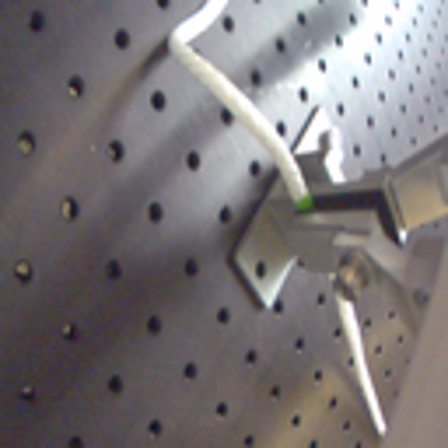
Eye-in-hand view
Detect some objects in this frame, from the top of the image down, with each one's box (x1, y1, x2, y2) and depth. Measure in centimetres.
1. white cable: [168, 0, 312, 210], 15.1 cm
2. metal bracket: [234, 108, 343, 308], 17.9 cm

